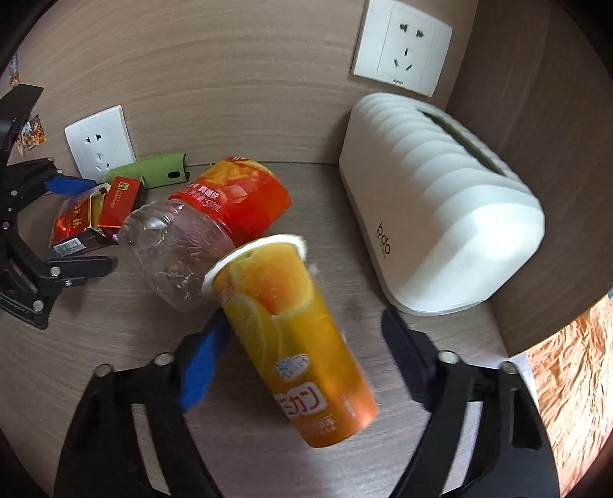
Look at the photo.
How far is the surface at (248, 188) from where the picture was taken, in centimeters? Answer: 13.2 centimeters
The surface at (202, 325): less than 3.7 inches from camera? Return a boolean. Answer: False
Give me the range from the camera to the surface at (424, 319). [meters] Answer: 0.136 meters
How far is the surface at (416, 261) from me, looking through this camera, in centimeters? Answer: 10.8 centimeters
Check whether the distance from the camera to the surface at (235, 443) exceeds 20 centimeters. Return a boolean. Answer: False
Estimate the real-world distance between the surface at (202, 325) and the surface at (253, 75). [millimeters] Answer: 188 millimeters
